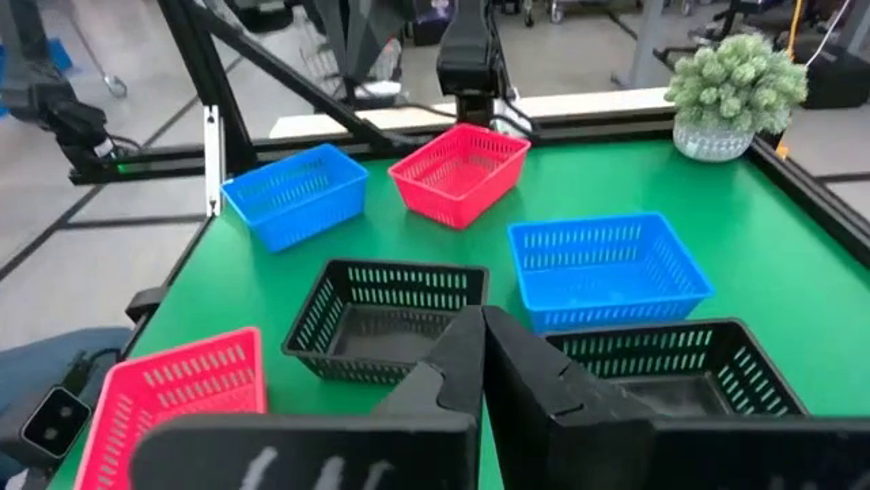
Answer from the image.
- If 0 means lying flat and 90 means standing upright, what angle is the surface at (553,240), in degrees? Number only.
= 80
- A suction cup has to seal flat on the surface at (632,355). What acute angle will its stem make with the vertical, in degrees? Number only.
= 80
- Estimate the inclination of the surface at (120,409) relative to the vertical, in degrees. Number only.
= 9
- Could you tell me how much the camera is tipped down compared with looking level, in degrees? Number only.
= 40
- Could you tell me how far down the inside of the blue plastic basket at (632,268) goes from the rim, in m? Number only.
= 0.053
